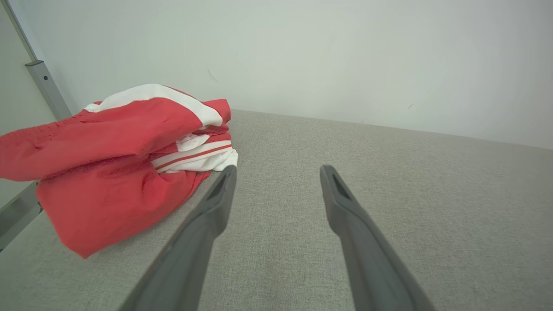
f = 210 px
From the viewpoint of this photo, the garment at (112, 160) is 7.3 inches away.
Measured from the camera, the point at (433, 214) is 9.9 inches away.
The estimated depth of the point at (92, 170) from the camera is 7.0 inches.
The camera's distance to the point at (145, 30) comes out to 20.5 inches.
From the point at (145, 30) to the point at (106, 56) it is 5.9 inches.
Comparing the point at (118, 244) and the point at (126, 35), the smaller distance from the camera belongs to the point at (118, 244).
